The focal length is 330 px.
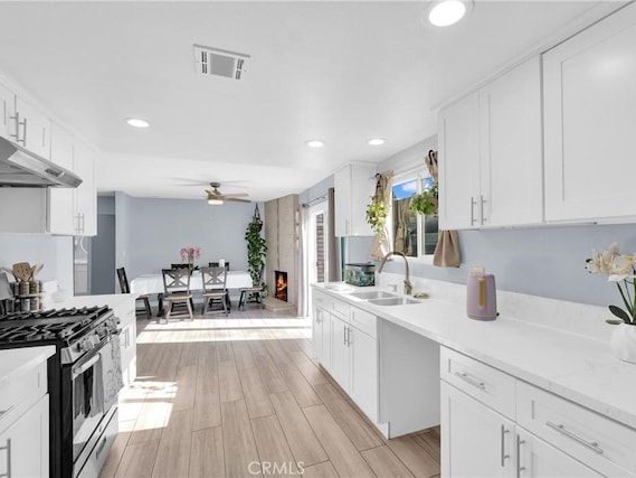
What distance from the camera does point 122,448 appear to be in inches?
91.3

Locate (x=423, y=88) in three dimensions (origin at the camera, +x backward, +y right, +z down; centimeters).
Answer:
(-196, 64, -90)

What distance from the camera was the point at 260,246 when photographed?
7.85 m

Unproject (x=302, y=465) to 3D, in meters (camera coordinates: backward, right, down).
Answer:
(-2.09, -0.09, 1.42)

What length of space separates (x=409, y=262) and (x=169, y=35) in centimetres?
250

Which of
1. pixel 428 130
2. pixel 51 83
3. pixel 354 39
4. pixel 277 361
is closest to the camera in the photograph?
pixel 354 39

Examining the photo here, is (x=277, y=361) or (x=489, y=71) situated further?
(x=277, y=361)

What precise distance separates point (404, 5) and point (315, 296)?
2.87 metres

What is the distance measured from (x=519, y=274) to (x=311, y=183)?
3949mm

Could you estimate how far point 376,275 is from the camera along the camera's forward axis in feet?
11.9

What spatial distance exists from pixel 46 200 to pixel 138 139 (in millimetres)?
865

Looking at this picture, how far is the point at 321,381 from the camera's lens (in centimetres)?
330

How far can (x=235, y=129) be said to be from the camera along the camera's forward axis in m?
2.68

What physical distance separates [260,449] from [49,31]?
2.58m

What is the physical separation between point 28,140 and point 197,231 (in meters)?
5.52

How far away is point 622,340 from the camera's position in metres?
1.29

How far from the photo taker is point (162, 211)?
736cm

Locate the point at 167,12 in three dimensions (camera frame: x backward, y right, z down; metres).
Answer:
(-1.37, -0.61, -0.92)

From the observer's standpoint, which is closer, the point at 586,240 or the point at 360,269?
the point at 586,240

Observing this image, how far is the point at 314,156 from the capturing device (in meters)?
3.47

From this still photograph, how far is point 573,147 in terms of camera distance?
1.39m

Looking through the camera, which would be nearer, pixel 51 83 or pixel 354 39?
pixel 354 39

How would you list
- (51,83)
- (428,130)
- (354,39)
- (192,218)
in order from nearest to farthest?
1. (354,39)
2. (51,83)
3. (428,130)
4. (192,218)
